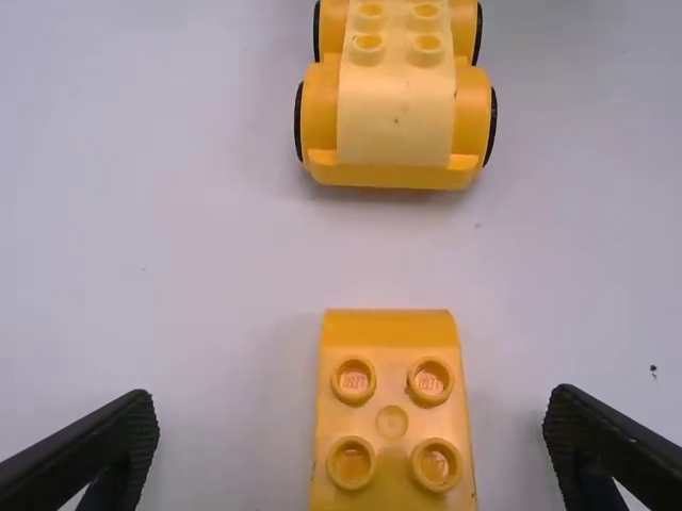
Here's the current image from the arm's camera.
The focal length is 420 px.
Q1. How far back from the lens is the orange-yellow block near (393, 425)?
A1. 3.3 inches

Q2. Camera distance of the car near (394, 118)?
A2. 4.5 inches

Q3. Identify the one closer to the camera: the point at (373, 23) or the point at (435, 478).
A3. the point at (435, 478)

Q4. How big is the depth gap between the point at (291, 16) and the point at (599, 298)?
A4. 3.0 inches

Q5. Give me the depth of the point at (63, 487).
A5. 2.6 inches

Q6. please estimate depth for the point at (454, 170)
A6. 4.7 inches

